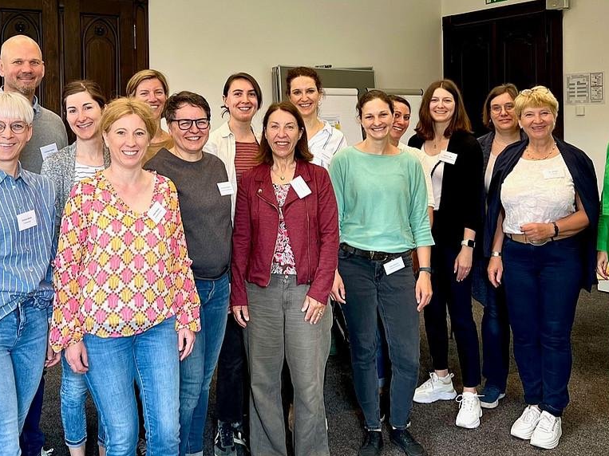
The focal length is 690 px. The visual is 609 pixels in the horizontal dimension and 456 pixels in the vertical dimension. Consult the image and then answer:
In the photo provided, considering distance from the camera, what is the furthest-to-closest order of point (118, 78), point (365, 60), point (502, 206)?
point (365, 60)
point (118, 78)
point (502, 206)

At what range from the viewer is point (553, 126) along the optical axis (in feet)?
10.6

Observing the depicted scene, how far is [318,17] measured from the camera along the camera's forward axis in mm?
6999

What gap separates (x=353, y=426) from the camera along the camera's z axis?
11.2 feet

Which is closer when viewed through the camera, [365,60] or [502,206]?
[502,206]

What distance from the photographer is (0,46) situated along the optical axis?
18.0 ft

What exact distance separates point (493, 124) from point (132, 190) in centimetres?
237

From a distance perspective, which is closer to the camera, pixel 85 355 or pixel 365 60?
pixel 85 355

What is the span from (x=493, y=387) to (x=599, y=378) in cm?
88

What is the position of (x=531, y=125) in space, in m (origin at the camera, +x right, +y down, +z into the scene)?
(1.03, -0.47, 3.18)

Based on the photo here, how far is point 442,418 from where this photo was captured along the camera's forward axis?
3.50 m

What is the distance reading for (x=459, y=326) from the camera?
3523 mm

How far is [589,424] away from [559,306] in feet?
2.29

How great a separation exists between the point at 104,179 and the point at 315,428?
1.33 m

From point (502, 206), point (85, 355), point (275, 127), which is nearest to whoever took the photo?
point (85, 355)

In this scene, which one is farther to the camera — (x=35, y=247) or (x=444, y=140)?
(x=444, y=140)

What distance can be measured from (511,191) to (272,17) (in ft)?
13.6

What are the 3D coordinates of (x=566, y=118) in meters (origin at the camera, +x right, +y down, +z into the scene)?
(2.53, -1.06, 6.79)

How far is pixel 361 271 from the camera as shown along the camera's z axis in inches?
115

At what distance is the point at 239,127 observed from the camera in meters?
3.03

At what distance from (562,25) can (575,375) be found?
13.0 feet

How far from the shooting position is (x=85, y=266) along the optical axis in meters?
2.09

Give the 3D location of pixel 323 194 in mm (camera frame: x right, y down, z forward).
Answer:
(73, -128, 2668)
